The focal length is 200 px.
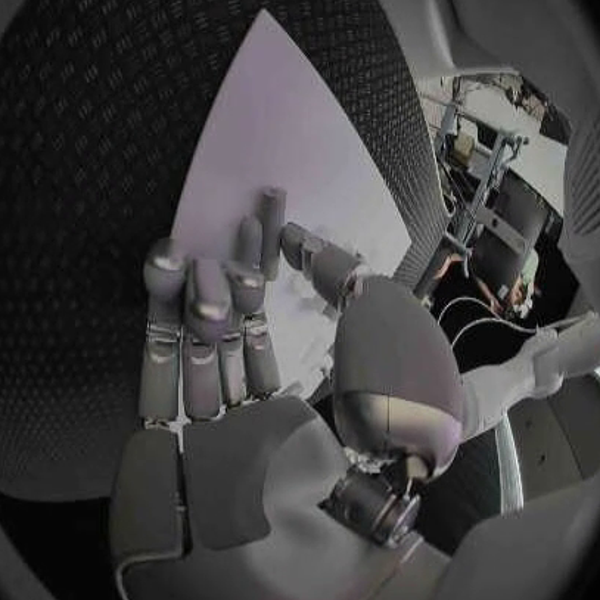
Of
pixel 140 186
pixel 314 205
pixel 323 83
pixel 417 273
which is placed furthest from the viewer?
pixel 417 273

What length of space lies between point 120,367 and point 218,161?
0.143 m

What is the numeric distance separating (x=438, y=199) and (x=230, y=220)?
463 mm

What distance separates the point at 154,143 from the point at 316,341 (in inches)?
10.51

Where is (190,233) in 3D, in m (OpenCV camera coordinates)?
(-0.061, -0.029, 0.098)

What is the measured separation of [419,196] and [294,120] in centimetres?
28.1

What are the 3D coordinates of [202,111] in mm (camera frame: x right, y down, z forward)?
(-45, -72, 70)

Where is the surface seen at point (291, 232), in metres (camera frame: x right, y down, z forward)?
(-0.005, -0.035, 0.126)

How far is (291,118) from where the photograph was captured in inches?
3.79

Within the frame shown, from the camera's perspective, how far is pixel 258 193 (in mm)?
112

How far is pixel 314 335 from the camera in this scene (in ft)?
0.905

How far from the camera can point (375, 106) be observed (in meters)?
0.128

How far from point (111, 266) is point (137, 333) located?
0.156 feet

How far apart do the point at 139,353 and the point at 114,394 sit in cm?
5.2

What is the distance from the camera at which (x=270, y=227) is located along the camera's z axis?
12.6cm

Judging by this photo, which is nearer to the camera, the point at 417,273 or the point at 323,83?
the point at 323,83

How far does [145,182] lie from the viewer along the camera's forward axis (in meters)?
0.071

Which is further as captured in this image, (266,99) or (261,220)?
(261,220)

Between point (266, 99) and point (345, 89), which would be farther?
point (345, 89)

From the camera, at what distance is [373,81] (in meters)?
0.113

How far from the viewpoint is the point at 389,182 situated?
20.0cm

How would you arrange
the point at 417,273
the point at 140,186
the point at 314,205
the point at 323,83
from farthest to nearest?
the point at 417,273
the point at 314,205
the point at 323,83
the point at 140,186

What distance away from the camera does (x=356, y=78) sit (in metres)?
0.104
